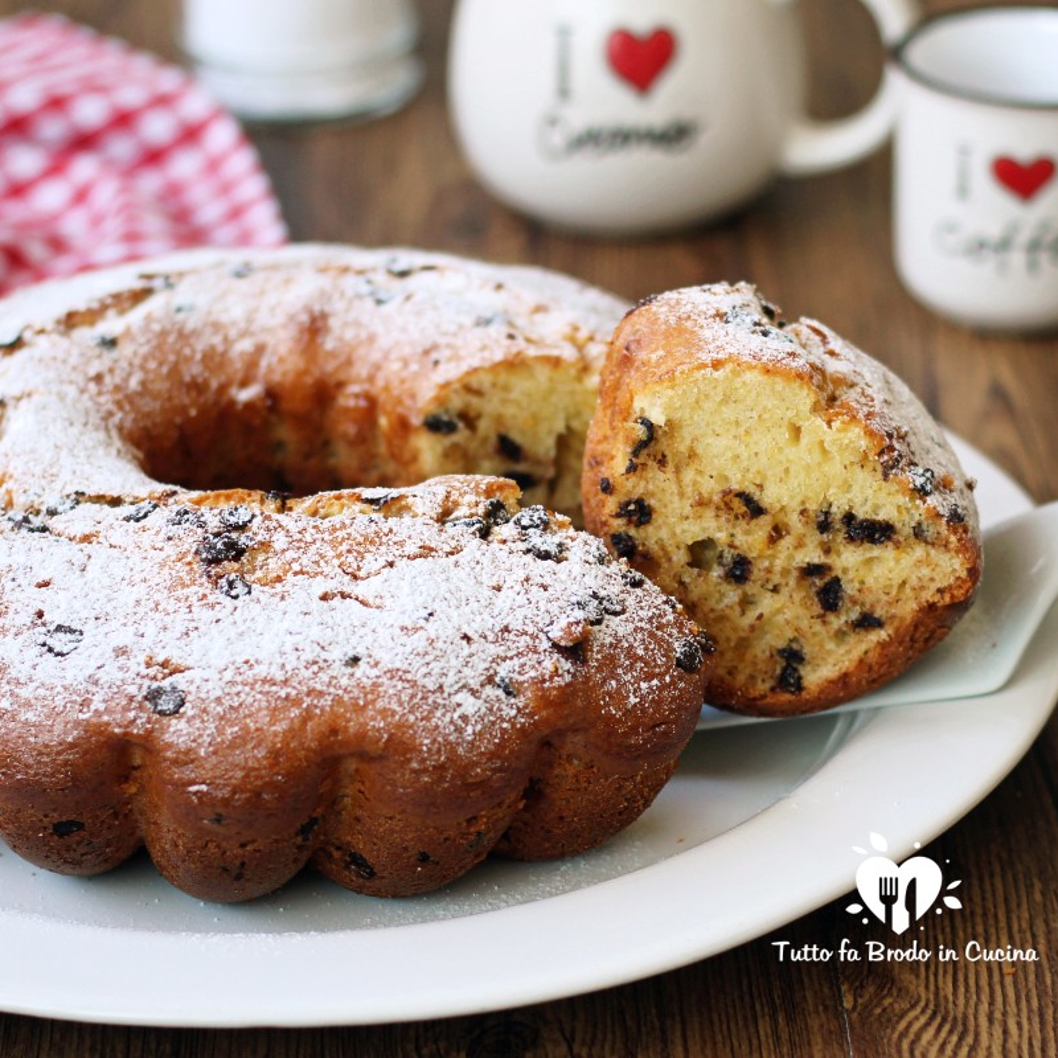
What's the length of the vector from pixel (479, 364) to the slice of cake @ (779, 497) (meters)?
~0.091 m
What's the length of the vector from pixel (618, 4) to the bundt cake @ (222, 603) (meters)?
~0.361 m
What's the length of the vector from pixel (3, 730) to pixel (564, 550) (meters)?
~0.133 m
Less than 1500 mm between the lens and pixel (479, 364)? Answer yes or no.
yes
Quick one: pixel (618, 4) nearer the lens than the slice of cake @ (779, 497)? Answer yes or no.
no
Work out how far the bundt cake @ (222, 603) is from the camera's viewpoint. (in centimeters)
That's 57.9 cm.
